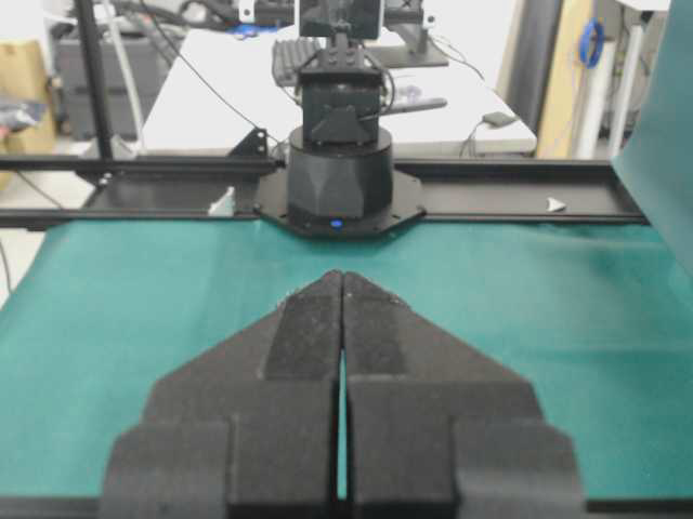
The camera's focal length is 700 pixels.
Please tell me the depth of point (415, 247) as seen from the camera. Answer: 76.4 centimeters.
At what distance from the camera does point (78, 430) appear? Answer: 51.7 centimeters.
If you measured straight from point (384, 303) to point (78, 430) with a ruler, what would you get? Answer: 45.3 centimeters.
